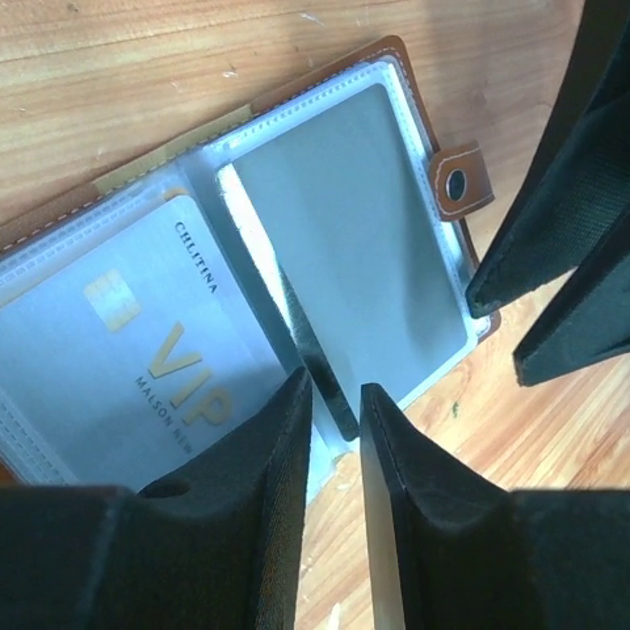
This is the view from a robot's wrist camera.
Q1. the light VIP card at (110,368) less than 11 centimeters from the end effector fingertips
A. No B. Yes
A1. B

